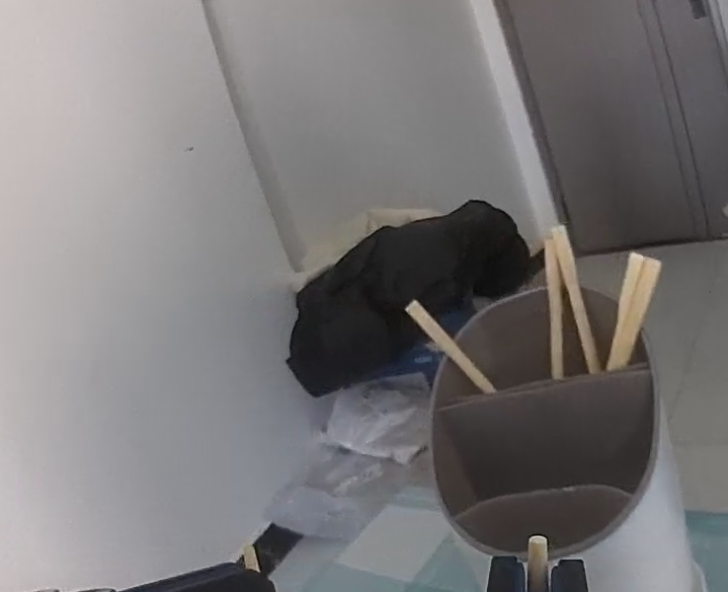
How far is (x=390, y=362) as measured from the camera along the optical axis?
1281 millimetres

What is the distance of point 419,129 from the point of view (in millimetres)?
1986

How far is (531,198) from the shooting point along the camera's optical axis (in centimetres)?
256.8

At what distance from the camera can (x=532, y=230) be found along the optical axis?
2536 millimetres

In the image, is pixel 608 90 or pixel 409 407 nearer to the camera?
pixel 409 407

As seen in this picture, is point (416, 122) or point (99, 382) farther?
point (416, 122)

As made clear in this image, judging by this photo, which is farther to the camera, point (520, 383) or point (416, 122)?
point (416, 122)

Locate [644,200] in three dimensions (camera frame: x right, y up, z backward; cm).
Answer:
(110.5, 42.0, -233.7)

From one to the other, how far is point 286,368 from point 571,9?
5.914 ft

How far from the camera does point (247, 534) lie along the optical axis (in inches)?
48.30

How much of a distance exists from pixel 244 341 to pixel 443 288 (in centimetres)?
43.4

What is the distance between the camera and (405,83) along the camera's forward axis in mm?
1950

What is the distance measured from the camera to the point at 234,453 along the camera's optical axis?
124.7cm

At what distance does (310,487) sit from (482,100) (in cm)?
167.0

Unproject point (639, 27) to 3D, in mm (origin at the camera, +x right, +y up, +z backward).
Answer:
(962, 1076, -2084)

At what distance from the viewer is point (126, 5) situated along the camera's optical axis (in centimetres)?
116.4

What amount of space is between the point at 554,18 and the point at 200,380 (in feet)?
6.39
